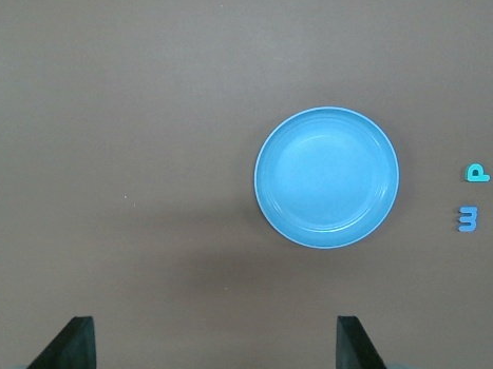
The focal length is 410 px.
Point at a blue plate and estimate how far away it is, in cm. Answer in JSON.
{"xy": [327, 167], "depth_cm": 57.3}
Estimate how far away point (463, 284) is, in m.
0.60
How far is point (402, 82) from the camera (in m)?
0.56
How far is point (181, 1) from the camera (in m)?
0.55
